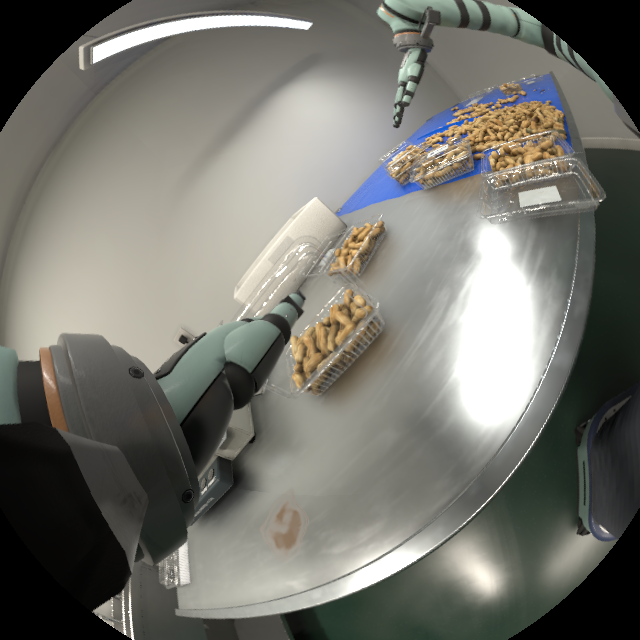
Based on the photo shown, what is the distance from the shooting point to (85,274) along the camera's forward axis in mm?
678

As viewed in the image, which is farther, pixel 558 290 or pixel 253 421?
pixel 253 421

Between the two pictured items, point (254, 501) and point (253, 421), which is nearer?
point (254, 501)

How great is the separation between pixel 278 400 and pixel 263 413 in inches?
2.00

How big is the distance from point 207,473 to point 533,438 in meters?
0.501

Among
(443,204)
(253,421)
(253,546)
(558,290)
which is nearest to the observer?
(558,290)

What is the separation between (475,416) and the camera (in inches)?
5.51

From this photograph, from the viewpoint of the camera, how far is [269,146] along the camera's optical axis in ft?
2.808

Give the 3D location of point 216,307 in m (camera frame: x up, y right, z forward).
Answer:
(0.060, -0.496, 0.993)

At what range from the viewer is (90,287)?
70.7cm

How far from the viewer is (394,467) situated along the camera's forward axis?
0.166 m

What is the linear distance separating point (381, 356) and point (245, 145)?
1140 millimetres

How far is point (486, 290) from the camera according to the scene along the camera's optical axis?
19.4 cm

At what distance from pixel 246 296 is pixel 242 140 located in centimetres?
84.3

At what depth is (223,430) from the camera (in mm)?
59

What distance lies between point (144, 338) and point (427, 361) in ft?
3.980

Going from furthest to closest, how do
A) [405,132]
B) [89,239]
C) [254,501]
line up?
[405,132]
[89,239]
[254,501]

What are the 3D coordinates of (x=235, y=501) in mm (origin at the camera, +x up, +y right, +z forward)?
(-329, -153, 290)

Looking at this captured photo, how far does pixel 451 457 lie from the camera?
13.4cm

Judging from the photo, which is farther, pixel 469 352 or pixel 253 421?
pixel 253 421

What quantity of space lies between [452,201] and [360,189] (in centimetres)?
74.9

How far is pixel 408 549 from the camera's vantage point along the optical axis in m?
0.094

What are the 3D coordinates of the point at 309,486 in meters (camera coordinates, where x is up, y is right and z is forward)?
(-0.201, -0.013, 0.218)
